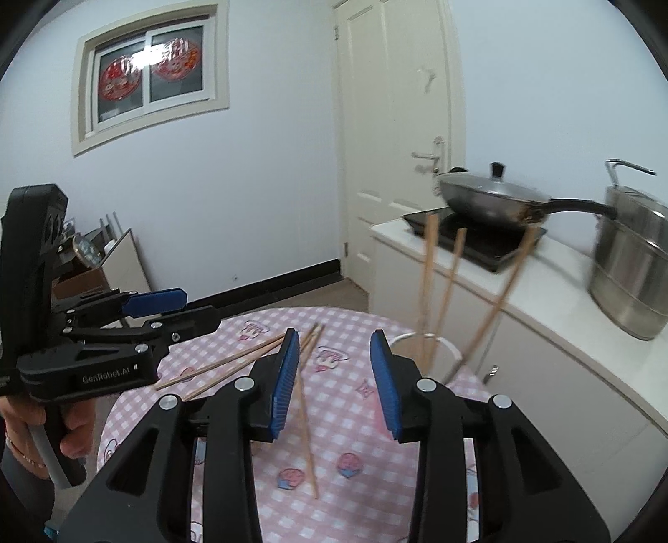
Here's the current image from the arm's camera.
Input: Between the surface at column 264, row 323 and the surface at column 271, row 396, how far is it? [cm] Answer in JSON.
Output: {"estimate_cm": 39}
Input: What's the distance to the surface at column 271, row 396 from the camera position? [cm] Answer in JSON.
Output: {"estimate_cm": 7}
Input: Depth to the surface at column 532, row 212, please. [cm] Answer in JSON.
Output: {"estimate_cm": 40}
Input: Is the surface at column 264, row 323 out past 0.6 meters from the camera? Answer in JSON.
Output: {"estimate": false}
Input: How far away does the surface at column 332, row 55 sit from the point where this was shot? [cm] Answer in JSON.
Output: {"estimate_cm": 122}
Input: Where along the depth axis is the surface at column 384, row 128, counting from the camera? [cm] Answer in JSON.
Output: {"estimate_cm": 112}
